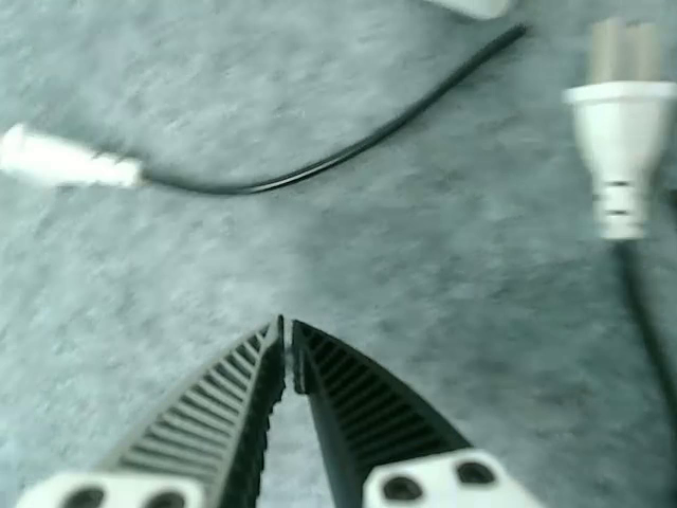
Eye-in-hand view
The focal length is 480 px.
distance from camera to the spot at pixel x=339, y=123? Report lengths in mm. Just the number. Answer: 135
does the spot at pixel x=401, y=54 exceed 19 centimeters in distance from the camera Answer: no
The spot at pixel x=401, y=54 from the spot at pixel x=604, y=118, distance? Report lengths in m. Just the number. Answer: 0.053
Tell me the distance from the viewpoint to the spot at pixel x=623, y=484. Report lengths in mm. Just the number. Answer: 119
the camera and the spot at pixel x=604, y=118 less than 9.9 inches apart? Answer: yes
